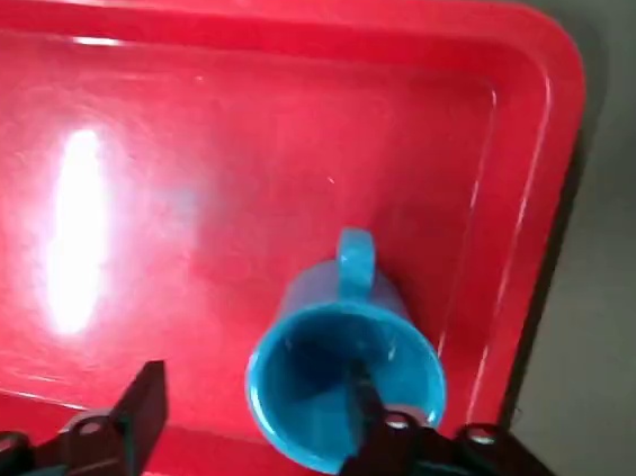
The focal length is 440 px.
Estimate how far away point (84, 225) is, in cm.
24.1
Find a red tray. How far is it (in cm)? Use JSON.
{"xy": [149, 145], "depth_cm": 22.6}
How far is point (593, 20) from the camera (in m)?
0.190
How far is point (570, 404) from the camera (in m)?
0.234
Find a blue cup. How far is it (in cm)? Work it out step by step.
Pixel: (346, 312)
Edges: (249, 405), (408, 318)
Apparent size = sqrt((408 - 249)^2 + (405 - 318)^2) = 181 px
Real size ≈ 7.2 cm
Depth = focal length * real size / apparent size = 440 * 7.2 / 181 = 17.5 cm
